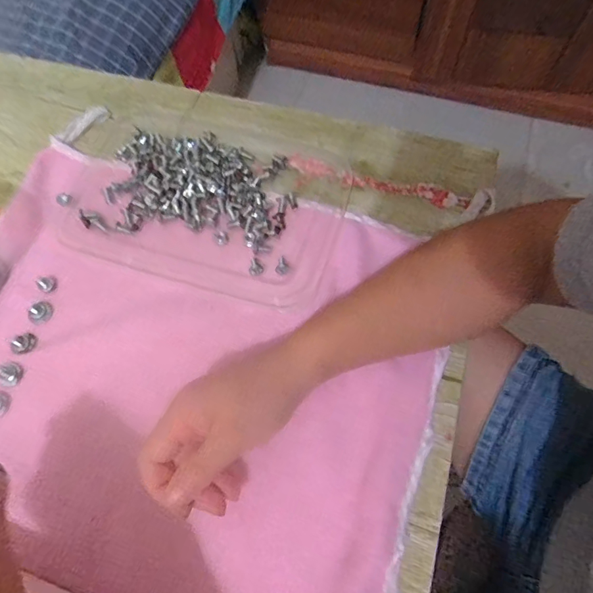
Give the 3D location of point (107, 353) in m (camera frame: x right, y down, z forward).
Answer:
(-0.143, 0.043, 0.327)

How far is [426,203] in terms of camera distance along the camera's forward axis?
0.379 m

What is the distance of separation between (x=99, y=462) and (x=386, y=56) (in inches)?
62.58

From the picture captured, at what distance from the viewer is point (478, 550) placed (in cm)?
36.3

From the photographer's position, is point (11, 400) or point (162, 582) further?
point (11, 400)

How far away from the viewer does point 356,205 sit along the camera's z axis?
37.6 centimetres

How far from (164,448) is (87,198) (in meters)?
0.243

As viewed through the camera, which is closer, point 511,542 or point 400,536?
point 400,536

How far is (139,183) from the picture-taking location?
38.1cm

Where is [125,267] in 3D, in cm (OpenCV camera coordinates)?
(-13.8, -2.4, 35.1)

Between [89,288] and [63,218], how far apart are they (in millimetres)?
75

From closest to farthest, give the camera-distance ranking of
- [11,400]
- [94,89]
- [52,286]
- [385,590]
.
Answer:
[385,590], [11,400], [52,286], [94,89]

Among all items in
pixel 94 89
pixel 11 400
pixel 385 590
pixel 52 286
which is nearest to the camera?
pixel 385 590

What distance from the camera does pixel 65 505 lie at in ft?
0.958

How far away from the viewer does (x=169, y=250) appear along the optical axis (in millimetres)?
359

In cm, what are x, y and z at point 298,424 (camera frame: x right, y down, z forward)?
(0.1, 9.0, 30.5)

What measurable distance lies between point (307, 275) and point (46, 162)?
264 millimetres

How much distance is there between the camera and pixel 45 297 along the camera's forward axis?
0.351 meters

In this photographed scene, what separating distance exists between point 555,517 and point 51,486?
0.383 m

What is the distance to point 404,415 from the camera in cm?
30.2

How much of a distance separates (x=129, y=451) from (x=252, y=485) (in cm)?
9.2

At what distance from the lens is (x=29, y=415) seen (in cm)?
31.5

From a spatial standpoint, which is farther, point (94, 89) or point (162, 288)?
point (94, 89)
